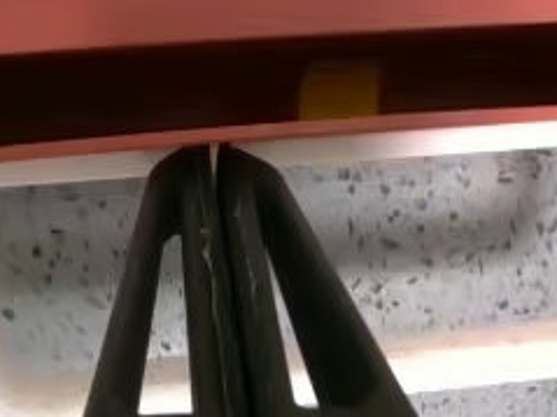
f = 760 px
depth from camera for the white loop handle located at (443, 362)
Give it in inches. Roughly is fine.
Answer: 6 inches
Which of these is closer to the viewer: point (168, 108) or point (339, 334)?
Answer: point (339, 334)
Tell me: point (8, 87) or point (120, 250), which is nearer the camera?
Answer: point (8, 87)
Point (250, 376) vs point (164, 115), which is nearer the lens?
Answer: point (250, 376)
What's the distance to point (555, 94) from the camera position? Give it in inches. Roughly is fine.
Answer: 7 inches
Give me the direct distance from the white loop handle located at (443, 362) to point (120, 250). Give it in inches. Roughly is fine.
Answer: 3 inches
